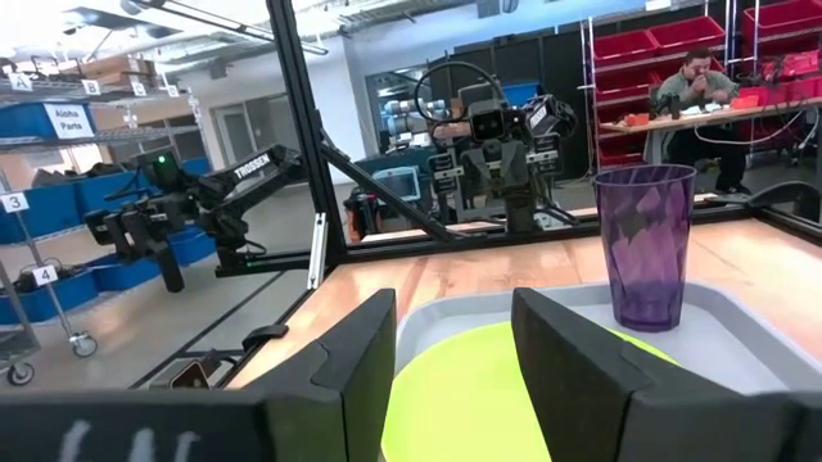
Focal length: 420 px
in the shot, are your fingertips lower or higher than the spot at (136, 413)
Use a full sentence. In the shot, the fingertips appear higher than the spot at (136, 413).
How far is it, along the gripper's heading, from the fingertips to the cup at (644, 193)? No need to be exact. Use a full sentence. Moving straight along its axis, the tool tip reaches the level of the cup at (644, 193) after 28 centimeters.
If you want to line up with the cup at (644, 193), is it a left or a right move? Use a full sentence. The lateral correction needed for the cup at (644, 193) is to the right.
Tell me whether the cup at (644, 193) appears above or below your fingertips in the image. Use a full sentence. The cup at (644, 193) appears above the fingertips in the image.
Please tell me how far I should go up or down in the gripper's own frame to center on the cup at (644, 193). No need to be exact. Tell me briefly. It's 5 centimeters down.
